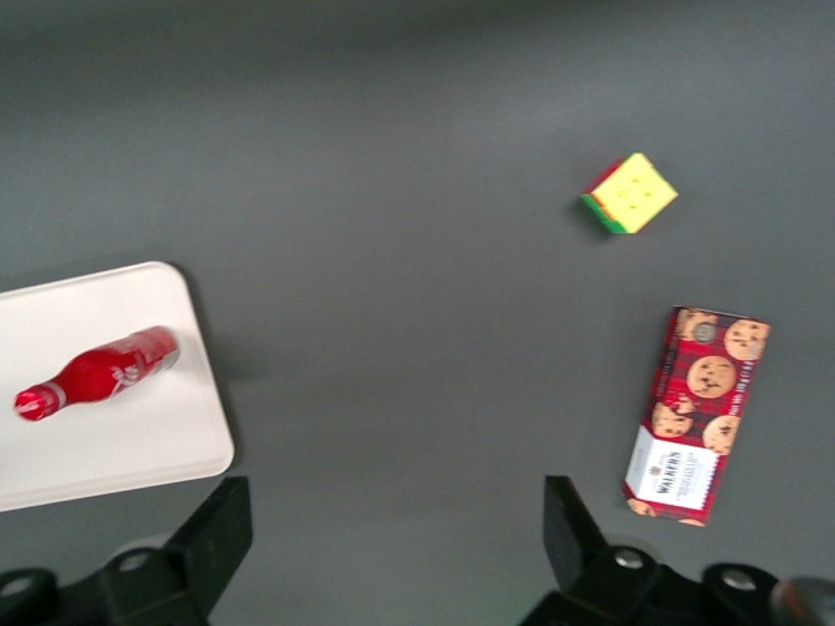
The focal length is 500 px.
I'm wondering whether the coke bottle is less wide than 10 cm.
Yes.

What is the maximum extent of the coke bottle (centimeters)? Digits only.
17.8

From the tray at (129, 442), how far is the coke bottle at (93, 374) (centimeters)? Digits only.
18.7

